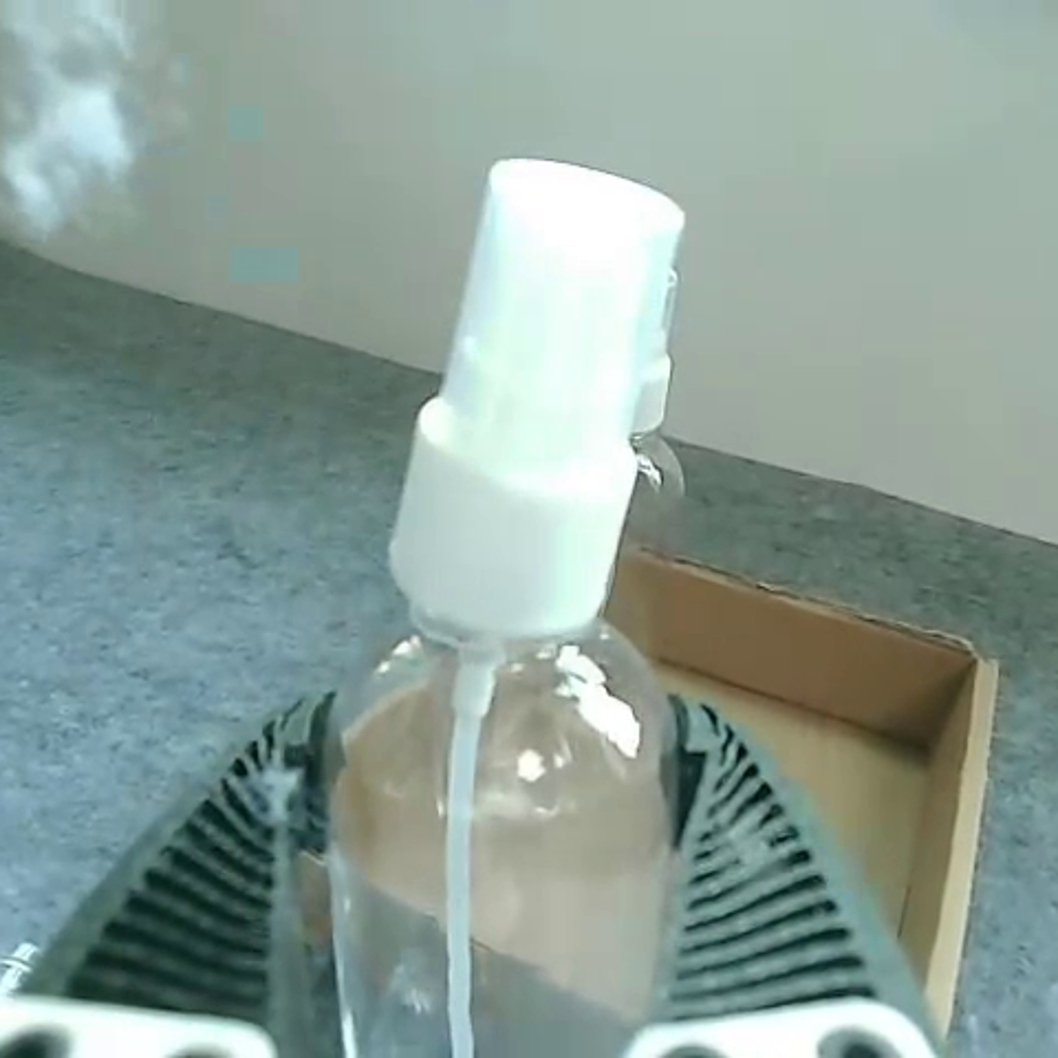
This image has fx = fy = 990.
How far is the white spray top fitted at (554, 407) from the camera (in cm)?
8.8
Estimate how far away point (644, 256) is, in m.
0.082
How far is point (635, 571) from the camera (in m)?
0.311
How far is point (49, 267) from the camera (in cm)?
63.3
